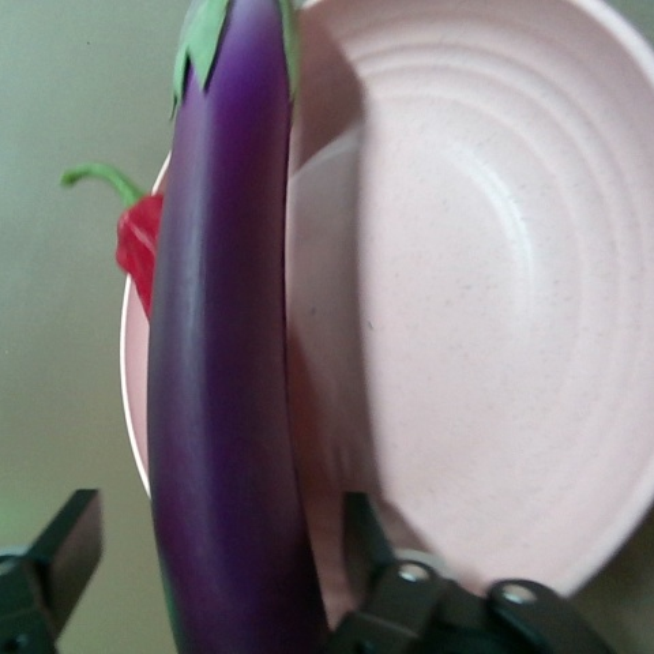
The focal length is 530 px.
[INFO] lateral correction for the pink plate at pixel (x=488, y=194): right
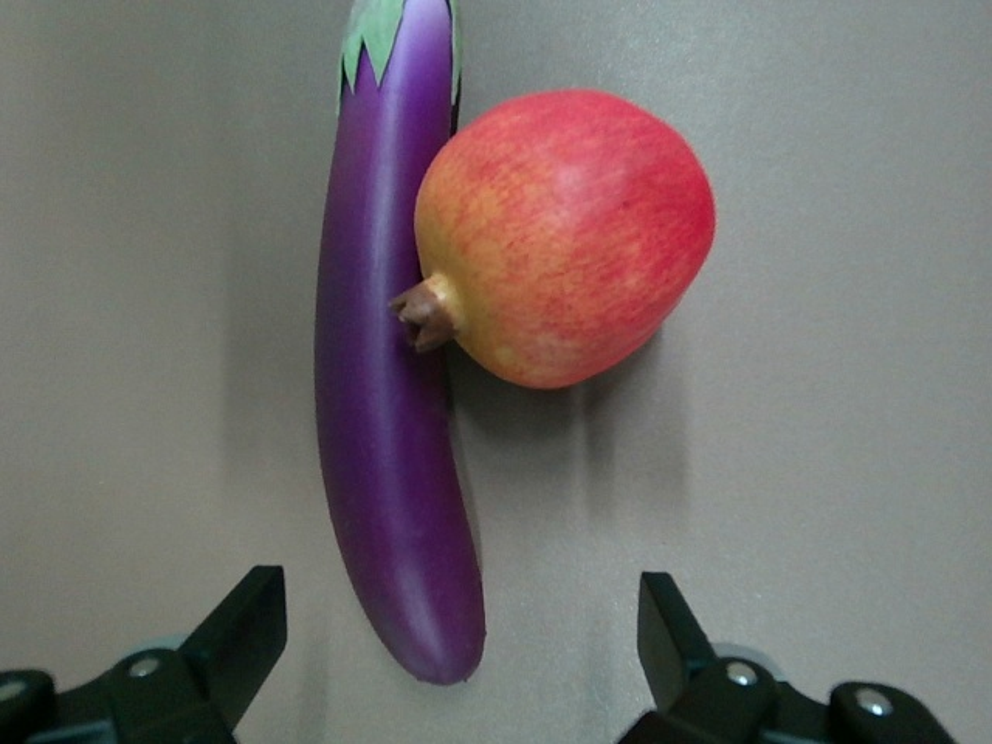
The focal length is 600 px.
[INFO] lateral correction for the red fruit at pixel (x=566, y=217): right
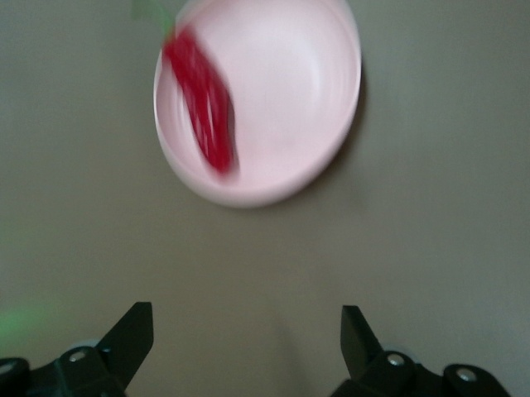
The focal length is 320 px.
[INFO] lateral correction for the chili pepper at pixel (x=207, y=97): left
